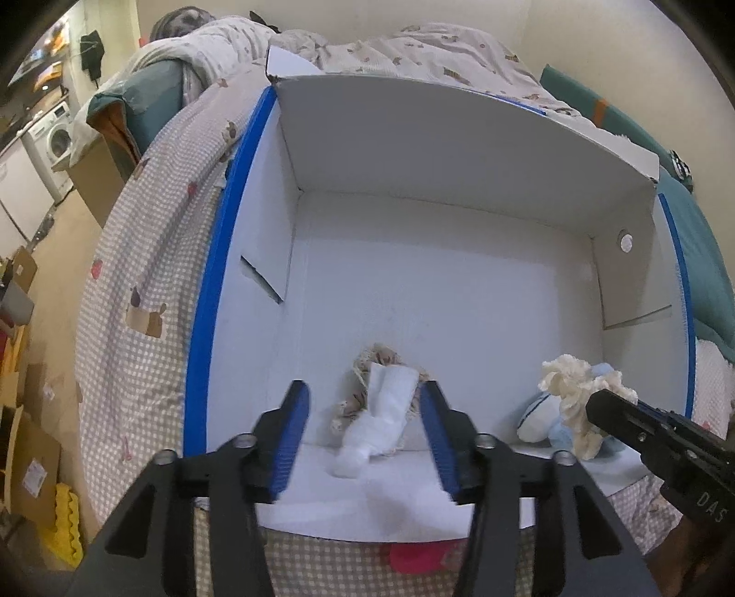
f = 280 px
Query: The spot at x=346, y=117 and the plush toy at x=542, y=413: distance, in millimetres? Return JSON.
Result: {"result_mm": 255}
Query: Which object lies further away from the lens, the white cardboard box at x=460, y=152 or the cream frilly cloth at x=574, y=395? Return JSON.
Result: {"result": "white cardboard box"}
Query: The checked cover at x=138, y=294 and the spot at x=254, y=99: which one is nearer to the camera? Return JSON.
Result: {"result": "checked cover at x=138, y=294"}
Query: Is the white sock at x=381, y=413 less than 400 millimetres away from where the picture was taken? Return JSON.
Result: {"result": true}
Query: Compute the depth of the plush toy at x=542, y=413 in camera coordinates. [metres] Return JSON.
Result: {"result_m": 0.174}
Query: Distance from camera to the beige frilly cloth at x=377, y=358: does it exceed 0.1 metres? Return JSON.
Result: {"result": true}
